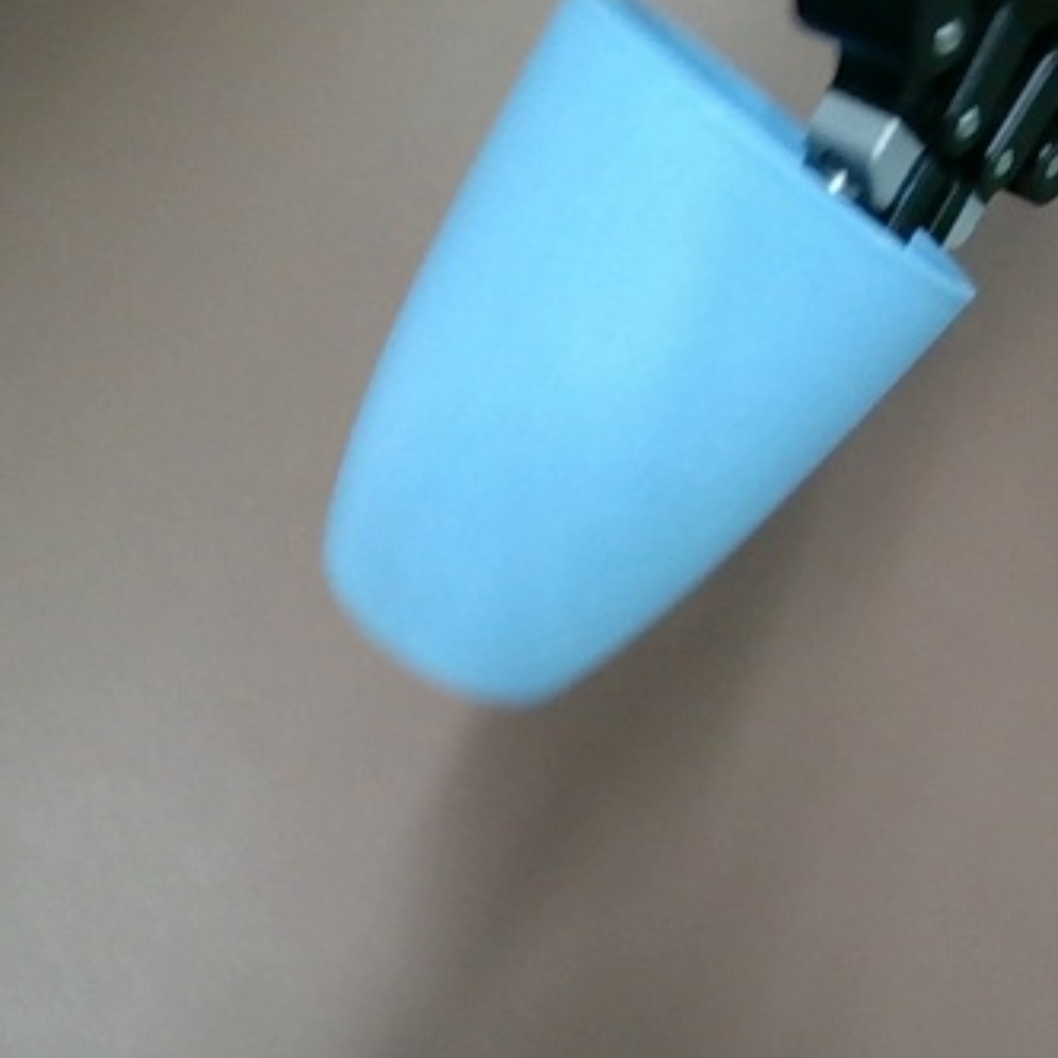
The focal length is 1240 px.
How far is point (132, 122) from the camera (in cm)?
49.3
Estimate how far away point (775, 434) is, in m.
0.26
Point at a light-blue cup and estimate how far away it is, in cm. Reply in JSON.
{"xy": [651, 323], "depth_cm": 24.0}
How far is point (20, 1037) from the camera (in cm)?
41.7
